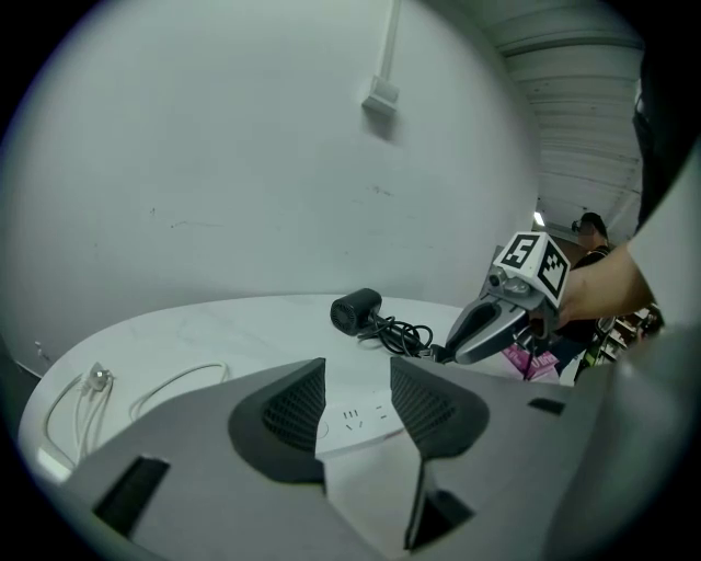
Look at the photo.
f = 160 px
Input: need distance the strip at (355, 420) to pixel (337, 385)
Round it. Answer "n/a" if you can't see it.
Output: Roughly 7 cm.
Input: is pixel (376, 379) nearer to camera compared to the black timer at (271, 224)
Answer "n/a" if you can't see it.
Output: n/a
